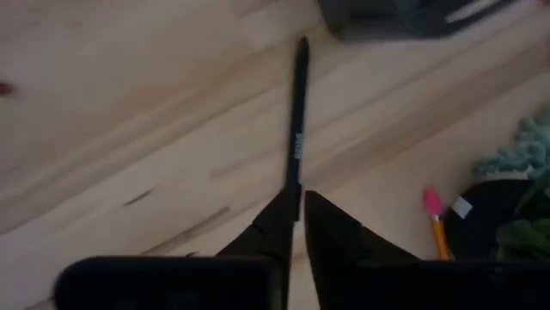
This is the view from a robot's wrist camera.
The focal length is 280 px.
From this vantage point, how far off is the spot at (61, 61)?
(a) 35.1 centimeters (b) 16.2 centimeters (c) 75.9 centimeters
(b)
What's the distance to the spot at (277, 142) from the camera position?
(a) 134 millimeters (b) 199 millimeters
(b)
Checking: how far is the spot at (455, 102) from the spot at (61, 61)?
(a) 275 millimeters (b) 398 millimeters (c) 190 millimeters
(a)
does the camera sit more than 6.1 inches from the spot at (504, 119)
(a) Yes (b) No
(a)
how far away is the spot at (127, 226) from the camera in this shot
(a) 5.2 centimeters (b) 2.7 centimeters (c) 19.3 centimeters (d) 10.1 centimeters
(c)
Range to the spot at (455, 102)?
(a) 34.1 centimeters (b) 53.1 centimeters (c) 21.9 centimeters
(c)
